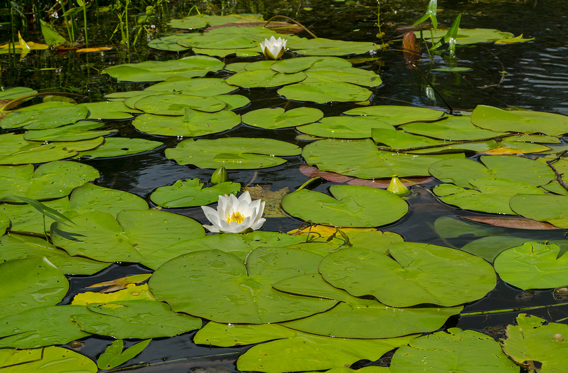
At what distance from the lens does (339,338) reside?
123cm

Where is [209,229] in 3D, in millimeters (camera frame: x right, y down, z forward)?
(-284, 164, 1700)

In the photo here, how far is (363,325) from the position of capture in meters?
1.26

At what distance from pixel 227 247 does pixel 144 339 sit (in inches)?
18.0

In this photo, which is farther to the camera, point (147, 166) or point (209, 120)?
point (209, 120)

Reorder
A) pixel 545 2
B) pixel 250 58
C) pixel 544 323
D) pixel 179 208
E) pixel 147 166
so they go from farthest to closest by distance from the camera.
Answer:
pixel 545 2
pixel 250 58
pixel 147 166
pixel 179 208
pixel 544 323

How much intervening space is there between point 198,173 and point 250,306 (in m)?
1.07

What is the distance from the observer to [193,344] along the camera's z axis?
126 centimetres

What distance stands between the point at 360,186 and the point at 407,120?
2.87 feet

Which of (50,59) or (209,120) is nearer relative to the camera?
(209,120)

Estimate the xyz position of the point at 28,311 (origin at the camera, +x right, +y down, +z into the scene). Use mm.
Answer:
(-757, 370, 1315)

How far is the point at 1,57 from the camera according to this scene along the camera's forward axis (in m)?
4.45

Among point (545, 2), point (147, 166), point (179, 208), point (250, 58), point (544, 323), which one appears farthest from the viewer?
point (545, 2)

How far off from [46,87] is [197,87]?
1.28m

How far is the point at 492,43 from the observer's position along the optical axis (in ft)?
14.3

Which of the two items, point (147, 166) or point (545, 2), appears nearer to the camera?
point (147, 166)

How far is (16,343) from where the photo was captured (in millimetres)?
1201

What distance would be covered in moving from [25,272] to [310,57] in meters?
3.11

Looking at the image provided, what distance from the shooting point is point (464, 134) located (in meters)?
2.50

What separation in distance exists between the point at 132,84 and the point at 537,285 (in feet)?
10.5

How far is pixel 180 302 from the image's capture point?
4.42ft

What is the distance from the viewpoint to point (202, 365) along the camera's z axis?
119 cm

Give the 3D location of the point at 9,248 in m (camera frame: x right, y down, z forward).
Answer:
(-1.00, 0.23, 1.62)
